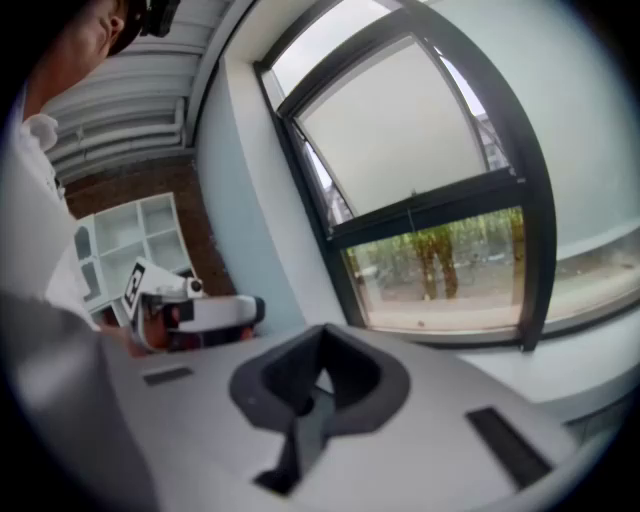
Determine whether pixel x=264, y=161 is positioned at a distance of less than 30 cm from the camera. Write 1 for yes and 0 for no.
0
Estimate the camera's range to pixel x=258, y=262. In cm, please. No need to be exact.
~76 cm
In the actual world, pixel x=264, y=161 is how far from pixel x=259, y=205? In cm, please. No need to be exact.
~25 cm
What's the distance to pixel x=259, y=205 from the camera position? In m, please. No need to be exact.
~0.59 m
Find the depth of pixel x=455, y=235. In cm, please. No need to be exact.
~57 cm
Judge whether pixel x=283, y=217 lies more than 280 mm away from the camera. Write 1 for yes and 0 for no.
1
